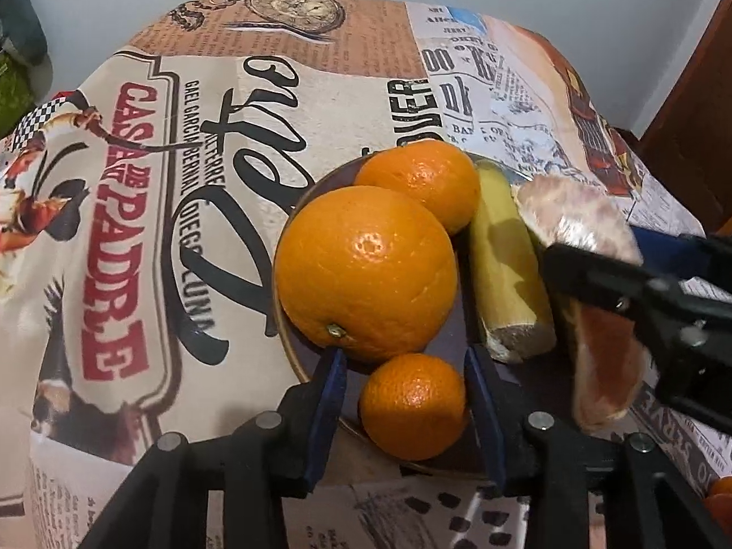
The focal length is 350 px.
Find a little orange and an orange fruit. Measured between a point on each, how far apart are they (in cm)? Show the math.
Little orange: pixel (412, 400), depth ≈ 10.7 cm
Orange fruit: pixel (430, 170), depth ≈ 14.7 cm
Difference in the image plane ≈ 8.5 cm
Depth difference = 14.7 − 10.7 = 4.0 cm
Straight-line distance = √(difference in the image plane² + depth difference²) = √(8.5² + 4.0²) = 9.4 cm
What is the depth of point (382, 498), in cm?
11.4
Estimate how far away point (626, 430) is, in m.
0.151
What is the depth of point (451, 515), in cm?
11.3
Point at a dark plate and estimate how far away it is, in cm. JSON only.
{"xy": [547, 377], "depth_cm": 15.7}
